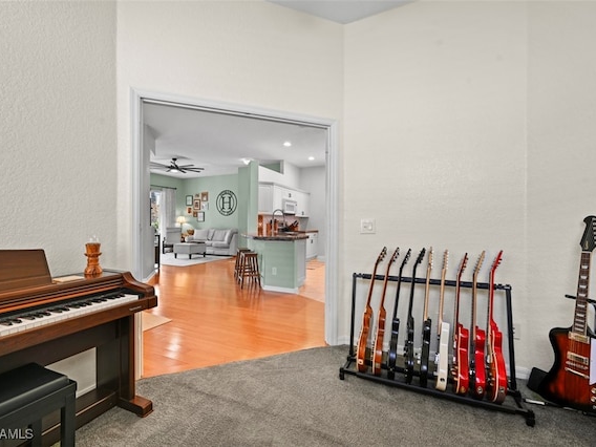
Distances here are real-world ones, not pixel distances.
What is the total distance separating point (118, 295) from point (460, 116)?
8.53ft

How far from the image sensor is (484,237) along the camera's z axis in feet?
7.02

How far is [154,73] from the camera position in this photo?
207 centimetres

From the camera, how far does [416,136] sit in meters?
2.33

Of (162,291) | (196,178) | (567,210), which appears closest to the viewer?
(567,210)

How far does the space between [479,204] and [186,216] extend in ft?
32.2

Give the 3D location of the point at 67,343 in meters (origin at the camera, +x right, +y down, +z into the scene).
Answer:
(-1.21, 0.63, 1.50)

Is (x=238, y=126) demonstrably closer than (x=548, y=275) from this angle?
No

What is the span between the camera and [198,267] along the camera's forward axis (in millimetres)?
6953

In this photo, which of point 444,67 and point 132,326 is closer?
point 132,326

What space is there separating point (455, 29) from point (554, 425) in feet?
8.81

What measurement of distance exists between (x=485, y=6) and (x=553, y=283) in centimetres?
204

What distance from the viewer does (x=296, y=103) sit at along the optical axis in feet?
8.09

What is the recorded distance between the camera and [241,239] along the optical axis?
29.2 feet

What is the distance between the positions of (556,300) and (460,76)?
1728 mm

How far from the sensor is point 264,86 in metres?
2.38

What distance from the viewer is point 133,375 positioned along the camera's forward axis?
1.72m

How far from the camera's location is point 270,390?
6.20ft

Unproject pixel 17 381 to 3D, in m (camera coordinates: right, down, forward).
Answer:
(-1.06, 0.60, 1.08)

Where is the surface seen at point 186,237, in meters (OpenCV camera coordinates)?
(-3.78, 0.48, 9.69)

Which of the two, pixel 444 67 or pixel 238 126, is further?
pixel 238 126

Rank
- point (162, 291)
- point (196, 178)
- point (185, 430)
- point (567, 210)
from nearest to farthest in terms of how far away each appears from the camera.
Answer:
1. point (185, 430)
2. point (567, 210)
3. point (162, 291)
4. point (196, 178)

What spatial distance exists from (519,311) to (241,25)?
9.90ft
